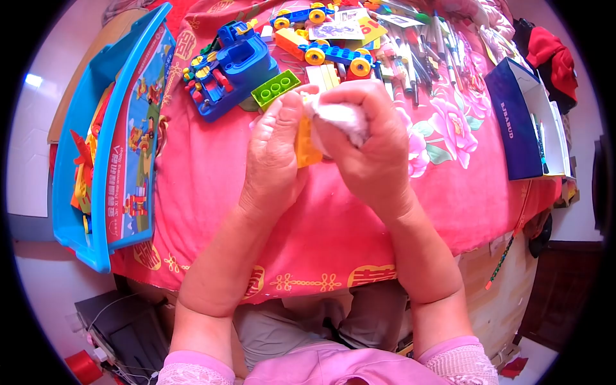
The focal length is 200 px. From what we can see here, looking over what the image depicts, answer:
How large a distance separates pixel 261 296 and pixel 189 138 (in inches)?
10.30

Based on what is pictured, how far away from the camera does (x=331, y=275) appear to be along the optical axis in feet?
0.780

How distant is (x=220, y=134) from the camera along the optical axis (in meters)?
0.253

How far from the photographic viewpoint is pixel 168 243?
0.234 meters

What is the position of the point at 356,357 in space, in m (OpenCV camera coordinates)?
(0.069, 0.243, 0.192)

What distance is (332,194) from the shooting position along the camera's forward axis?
23.5cm

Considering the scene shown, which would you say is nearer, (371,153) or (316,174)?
(371,153)

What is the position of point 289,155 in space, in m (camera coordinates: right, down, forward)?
(-0.015, -0.024, 0.154)

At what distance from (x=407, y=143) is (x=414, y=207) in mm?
71

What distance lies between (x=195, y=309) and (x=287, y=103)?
0.256 meters

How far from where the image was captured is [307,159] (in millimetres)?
176

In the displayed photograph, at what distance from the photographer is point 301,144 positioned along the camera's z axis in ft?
0.547

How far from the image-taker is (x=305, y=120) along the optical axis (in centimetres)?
15.7

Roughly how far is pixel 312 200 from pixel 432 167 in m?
0.171

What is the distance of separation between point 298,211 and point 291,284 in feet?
0.343

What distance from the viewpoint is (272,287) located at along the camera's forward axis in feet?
0.786

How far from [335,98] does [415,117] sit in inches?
7.38

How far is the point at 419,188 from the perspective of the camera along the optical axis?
0.235 m

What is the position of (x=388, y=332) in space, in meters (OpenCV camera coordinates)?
(0.155, 0.282, 0.278)
